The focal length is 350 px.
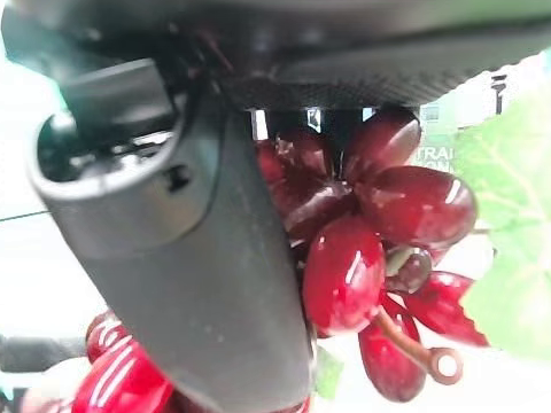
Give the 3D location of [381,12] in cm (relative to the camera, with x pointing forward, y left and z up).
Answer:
(4.4, -1.4, 2.5)

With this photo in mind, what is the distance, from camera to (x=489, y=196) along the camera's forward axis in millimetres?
84

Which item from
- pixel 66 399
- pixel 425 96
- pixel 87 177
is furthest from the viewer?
pixel 66 399

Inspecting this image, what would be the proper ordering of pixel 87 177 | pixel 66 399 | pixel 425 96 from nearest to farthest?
1. pixel 87 177
2. pixel 425 96
3. pixel 66 399

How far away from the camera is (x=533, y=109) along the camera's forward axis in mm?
84

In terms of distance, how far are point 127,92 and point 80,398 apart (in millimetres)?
79

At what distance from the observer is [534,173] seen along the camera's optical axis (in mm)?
80

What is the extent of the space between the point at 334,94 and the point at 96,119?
42 millimetres

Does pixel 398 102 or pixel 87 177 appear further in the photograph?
pixel 398 102

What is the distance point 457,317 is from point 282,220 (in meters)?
0.055

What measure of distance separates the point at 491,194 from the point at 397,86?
0.042 m

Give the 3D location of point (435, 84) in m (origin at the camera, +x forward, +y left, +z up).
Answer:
(0.065, -0.031, 0.024)

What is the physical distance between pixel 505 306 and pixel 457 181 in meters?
0.035

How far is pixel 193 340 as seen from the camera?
2.62 inches

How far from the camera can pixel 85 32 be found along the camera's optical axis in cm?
5.0

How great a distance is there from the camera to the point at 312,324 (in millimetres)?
78

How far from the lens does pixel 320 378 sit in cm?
10.6

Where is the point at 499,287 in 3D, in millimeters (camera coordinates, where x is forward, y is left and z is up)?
(84, -56, -20)

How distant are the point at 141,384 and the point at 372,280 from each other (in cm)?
6.5

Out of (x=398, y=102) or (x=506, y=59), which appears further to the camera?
(x=398, y=102)

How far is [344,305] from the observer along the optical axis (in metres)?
0.073

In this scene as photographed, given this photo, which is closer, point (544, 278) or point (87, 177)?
point (87, 177)

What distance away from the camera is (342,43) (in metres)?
0.049
